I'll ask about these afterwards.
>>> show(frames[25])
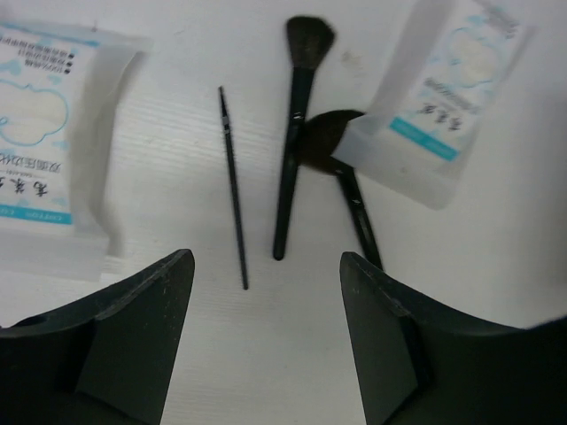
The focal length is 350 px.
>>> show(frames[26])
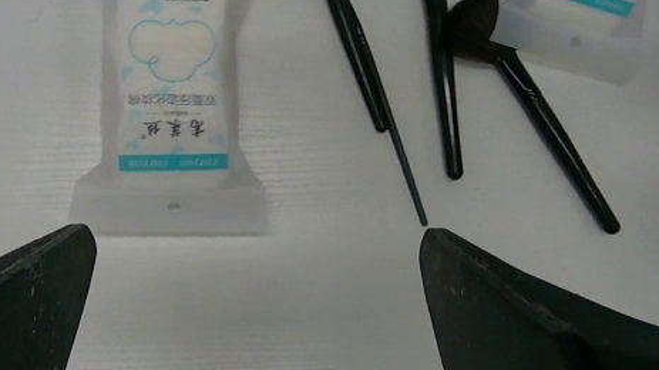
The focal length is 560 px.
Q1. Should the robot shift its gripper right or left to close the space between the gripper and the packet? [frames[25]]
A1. left

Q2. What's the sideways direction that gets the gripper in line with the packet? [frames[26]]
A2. right

